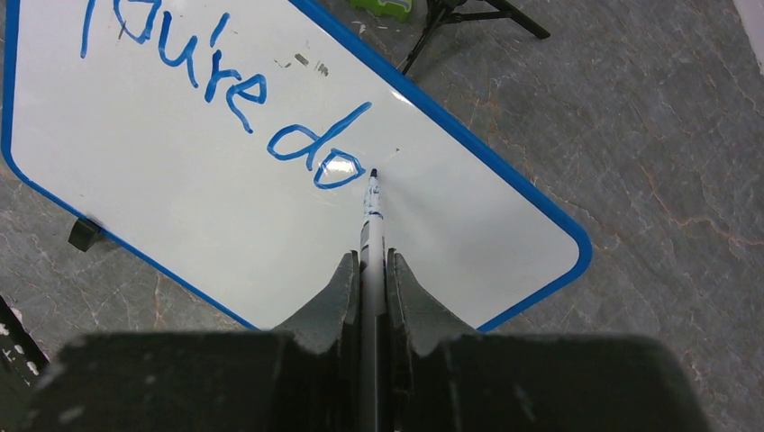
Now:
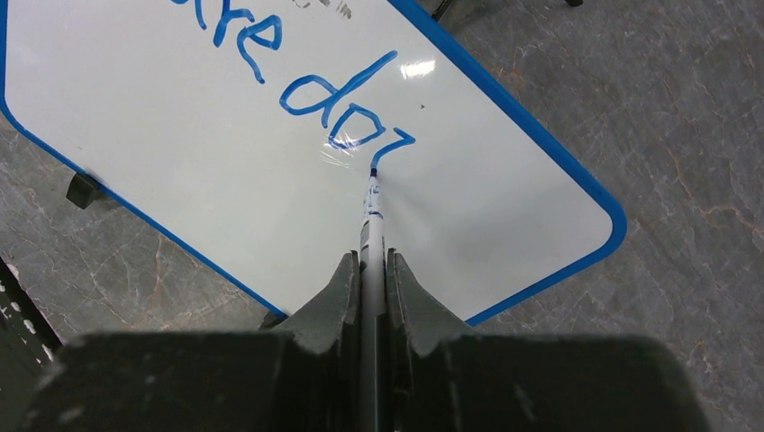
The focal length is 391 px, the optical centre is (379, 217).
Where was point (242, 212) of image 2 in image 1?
[237, 249]
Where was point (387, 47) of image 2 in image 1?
[362, 99]
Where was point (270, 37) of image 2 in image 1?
[256, 93]
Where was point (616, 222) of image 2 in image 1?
[581, 245]
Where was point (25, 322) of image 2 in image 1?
[29, 364]
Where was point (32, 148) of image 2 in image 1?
[35, 195]
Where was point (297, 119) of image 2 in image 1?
[284, 163]
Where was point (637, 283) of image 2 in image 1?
[622, 296]
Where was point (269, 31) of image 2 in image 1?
[255, 87]
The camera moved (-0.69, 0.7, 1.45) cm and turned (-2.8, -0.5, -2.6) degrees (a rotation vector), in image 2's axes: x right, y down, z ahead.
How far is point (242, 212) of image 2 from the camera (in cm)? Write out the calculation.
In image 1: (237, 249)
Lens distortion: small
With the camera's turn undone = (237, 249) rotated by (2.8, 0.5, 2.6) degrees = (240, 223)
Disparity in y = 223 − 212 = 11 px
Pixels from centre = 223 − 217 = 6 px
Depth = (focal length × move down − pixels from centre × move ahead) ÷ disparity = (391 × 0.7 − 6 × 1.45) ÷ 11 = (273.7 − 8.7) ÷ 11 = 265 ÷ 11 = 24.1 cm
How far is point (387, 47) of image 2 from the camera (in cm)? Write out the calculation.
In image 1: (362, 99)
Lens distortion: small
With the camera's turn undone = (362, 99) rotated by (2.8, 0.5, 2.6) degrees = (371, 77)
Disparity in y = 77 − 47 = 30 px
Pixels from centre = 77 − 217 = -140 px
Depth = (focal length × move down − pixels from centre × move ahead) ÷ disparity = (391 × 0.7 − (-140) × 1.45) ÷ 30 = (273.7 − (-203)) ÷ 30 = 476.7 ÷ 30 = 15.9 cm
